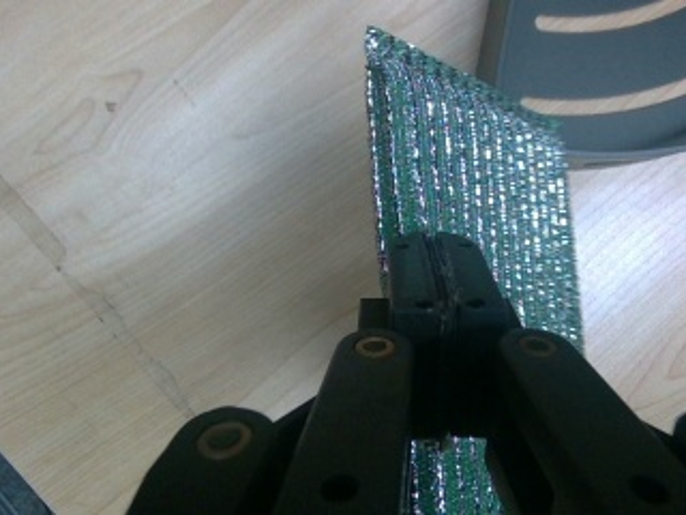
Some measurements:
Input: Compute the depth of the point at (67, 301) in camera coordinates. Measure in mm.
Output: 231 mm.
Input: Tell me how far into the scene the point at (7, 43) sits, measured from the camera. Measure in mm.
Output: 226 mm.
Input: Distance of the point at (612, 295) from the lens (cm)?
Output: 22 cm.
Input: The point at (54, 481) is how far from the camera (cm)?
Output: 24 cm.
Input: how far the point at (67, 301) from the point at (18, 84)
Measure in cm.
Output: 10 cm.
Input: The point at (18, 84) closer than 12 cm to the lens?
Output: No.
